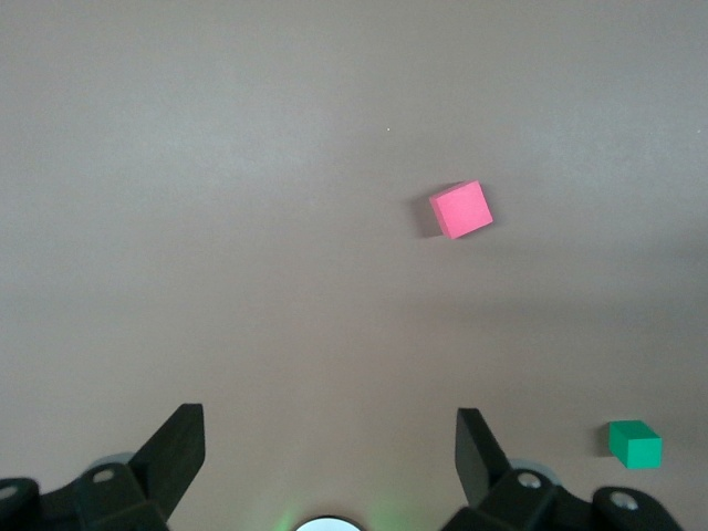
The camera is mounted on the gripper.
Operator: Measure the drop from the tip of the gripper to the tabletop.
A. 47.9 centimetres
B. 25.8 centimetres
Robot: A.
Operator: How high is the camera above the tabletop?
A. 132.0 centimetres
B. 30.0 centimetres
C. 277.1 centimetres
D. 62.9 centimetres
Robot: D.
